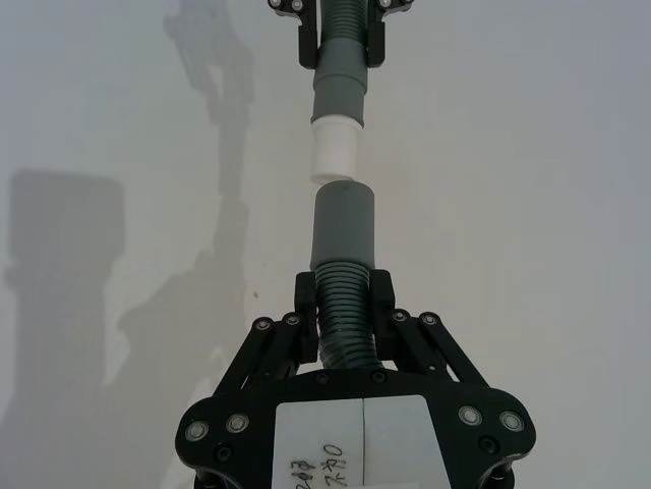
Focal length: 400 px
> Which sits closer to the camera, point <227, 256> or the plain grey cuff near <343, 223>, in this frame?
The plain grey cuff near <343, 223>
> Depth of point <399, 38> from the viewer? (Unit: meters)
About 0.410 m
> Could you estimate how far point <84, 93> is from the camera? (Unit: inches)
About 8.4 in
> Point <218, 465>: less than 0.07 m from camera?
Nope
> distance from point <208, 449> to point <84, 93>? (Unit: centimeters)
About 20.3 cm
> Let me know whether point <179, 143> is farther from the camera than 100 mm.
Yep
